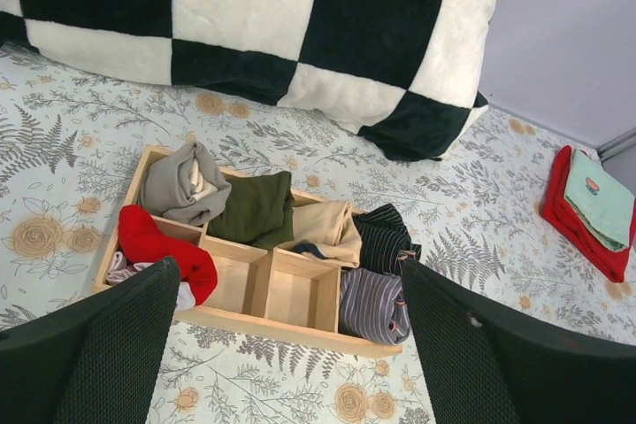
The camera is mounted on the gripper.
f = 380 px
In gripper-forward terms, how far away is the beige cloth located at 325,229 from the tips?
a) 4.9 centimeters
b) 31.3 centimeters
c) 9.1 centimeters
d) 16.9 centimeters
d) 16.9 centimeters
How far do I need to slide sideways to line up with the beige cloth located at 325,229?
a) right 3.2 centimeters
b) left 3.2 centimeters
a) right 3.2 centimeters
